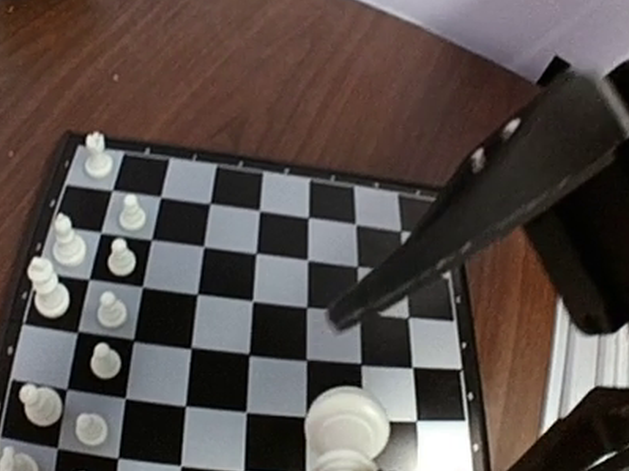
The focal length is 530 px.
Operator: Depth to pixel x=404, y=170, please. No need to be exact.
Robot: ~16 in
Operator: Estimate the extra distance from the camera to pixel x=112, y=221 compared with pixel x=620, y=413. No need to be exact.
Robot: ~7 in
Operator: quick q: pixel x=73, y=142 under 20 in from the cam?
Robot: Yes
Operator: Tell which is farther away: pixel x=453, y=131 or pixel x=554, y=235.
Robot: Pixel x=453, y=131
